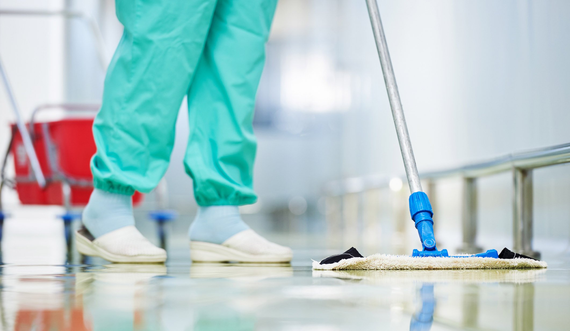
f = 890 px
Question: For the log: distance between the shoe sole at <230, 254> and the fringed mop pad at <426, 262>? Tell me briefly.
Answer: 1.9 feet or so.

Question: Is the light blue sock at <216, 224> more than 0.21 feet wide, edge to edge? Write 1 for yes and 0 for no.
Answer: 1

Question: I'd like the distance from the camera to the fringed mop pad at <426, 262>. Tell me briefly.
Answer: 6.1 feet.

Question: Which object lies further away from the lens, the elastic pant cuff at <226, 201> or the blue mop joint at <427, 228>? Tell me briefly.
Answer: The elastic pant cuff is more distant.

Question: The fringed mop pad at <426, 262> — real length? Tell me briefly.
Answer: It's about 1.6 feet long.

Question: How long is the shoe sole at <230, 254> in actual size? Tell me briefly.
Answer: That's around 0.8 feet.

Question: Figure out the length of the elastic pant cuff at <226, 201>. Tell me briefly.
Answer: 0.5 feet.

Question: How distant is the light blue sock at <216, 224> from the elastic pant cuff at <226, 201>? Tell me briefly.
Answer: 0.2 feet

